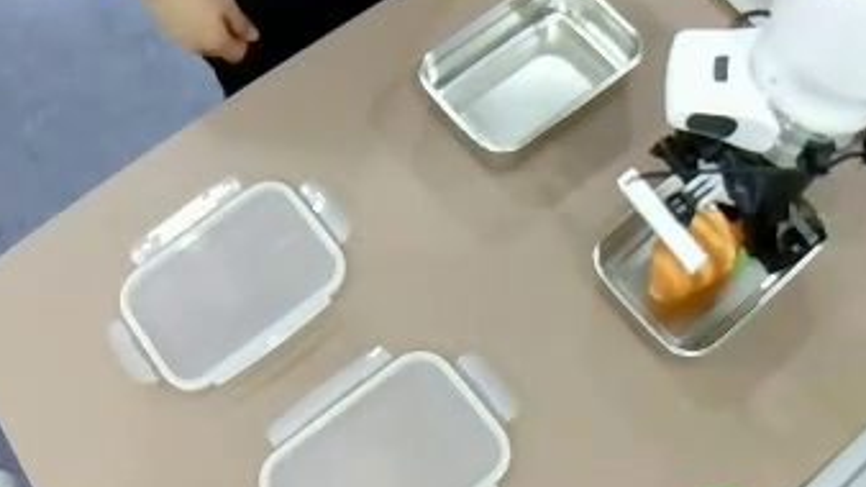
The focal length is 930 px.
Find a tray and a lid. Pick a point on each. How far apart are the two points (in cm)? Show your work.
Tray: pixel (557, 47), depth ≈ 87.4 cm
Lid: pixel (242, 267), depth ≈ 80.3 cm
Gap in the image plane ≈ 35.7 cm
Depth gap = 87.4 - 80.3 = 7.1 cm
Distance = sqrt(gap in the image plane^2 + depth gap^2) = sqrt(35.7^2 + 7.1^2) = 36.4 cm
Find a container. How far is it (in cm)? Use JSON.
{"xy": [623, 252], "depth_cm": 79.0}
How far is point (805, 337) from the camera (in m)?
0.756
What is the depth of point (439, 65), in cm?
82.9
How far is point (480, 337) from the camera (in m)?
0.775
